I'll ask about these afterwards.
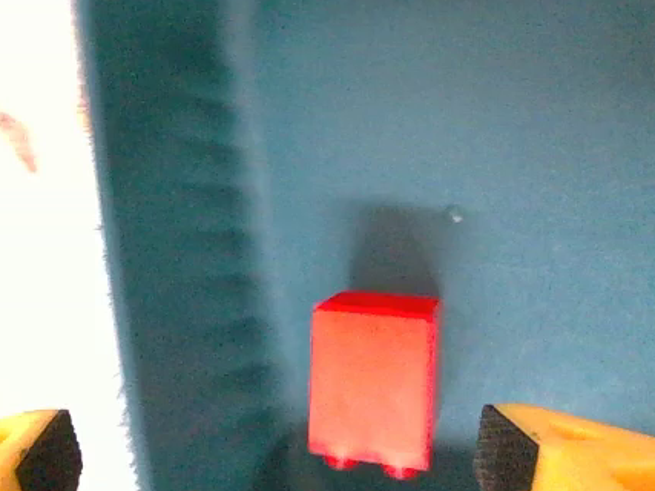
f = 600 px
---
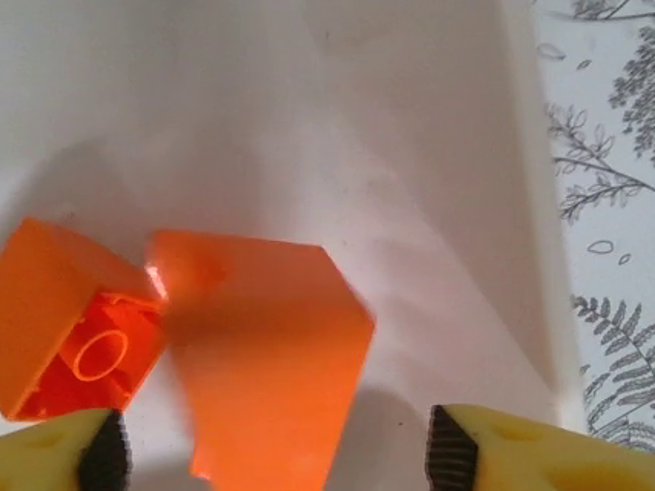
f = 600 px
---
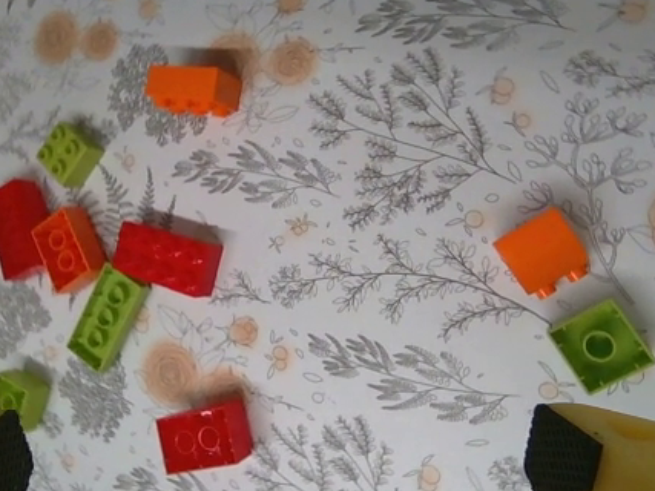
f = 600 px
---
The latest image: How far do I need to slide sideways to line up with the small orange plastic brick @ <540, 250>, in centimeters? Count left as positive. -12.1
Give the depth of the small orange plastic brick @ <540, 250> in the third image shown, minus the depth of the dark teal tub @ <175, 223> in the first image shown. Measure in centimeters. 7.8
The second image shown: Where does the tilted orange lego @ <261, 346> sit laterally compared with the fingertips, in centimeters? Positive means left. +0.3
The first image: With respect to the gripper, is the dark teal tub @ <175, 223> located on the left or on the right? left
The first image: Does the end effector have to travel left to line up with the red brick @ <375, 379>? No.
